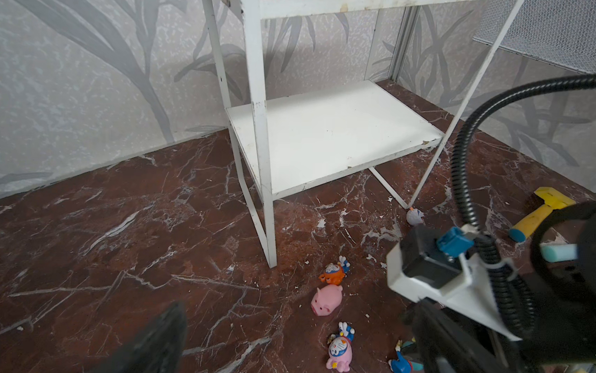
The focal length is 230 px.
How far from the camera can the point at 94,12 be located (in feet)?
1.350

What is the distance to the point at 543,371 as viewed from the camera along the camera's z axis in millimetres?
178

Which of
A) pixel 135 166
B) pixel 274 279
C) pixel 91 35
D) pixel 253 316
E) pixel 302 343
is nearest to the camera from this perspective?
pixel 302 343

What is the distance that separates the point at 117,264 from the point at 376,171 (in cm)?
51.6

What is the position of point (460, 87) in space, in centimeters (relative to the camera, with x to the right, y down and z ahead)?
(51.3, -29.2, 73.0)

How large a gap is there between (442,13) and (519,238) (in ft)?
2.111

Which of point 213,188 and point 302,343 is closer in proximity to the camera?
point 302,343

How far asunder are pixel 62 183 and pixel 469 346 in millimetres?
695

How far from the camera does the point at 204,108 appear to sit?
0.616 m

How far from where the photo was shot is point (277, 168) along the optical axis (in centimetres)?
29.9

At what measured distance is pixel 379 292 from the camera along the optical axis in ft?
1.196

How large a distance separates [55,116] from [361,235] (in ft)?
2.084

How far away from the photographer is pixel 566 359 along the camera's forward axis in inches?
6.13

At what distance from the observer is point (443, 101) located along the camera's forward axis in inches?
31.00

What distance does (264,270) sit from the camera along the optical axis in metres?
0.384

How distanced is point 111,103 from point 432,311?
647 mm

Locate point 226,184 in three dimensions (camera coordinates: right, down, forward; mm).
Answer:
(-153, -4, 501)

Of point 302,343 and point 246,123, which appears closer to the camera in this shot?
point 302,343

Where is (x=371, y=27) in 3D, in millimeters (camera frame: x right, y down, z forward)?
(236, -479, 742)

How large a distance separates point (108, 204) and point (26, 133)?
205 mm

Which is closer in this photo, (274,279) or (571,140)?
(274,279)

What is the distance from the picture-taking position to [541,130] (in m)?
0.601

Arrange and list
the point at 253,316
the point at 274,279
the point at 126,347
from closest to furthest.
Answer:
the point at 126,347 < the point at 253,316 < the point at 274,279
